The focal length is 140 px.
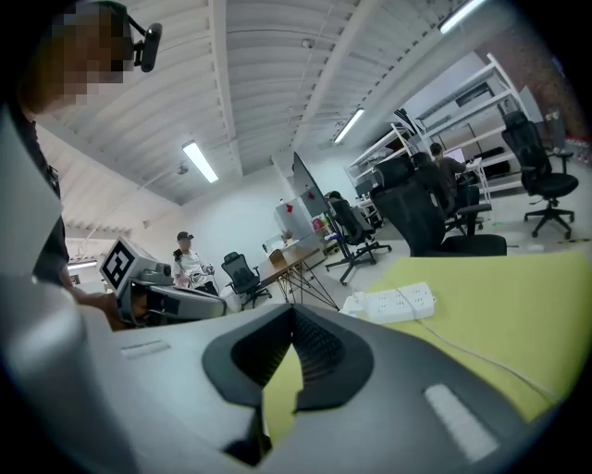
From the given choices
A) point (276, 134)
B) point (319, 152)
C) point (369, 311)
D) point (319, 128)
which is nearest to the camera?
point (369, 311)

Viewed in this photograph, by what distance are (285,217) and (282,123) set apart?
1.885m

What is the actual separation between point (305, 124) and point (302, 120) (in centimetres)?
9.6

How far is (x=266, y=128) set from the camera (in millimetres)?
2095

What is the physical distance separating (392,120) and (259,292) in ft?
19.461

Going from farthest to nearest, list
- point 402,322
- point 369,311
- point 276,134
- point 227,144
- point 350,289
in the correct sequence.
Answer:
point 276,134 → point 227,144 → point 350,289 → point 369,311 → point 402,322

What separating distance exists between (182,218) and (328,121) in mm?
4140

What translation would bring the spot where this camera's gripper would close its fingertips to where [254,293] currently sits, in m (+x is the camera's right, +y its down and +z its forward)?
(-0.790, 1.101, 2.483)

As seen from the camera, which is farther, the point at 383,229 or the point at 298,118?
the point at 383,229

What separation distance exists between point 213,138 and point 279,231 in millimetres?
2320

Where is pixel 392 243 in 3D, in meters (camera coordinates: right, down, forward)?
(1.638, 0.122, 2.061)

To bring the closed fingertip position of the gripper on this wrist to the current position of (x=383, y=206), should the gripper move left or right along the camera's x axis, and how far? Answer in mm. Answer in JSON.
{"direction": "right", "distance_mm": 516}

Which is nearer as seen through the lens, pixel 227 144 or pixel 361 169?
pixel 227 144

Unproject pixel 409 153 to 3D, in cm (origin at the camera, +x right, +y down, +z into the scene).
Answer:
(224.7, -162.4, 204.5)

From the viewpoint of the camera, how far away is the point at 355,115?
85.21 inches

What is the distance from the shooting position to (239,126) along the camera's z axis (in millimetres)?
1863

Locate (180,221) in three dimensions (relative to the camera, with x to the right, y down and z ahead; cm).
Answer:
(-267.7, -32.9, 272.7)

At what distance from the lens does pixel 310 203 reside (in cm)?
200.2

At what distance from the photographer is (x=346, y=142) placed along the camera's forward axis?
3.785m

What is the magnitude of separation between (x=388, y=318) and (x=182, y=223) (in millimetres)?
3796

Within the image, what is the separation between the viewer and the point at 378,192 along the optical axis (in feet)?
2.440

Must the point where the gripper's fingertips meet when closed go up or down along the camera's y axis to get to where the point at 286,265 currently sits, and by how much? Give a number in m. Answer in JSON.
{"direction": "down", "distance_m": 0.215}

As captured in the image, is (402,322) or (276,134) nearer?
(402,322)

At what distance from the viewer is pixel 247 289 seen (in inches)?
91.09

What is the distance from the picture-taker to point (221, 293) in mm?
2508

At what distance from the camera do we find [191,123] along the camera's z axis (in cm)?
130.1

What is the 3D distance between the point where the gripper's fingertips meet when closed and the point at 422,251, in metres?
0.928
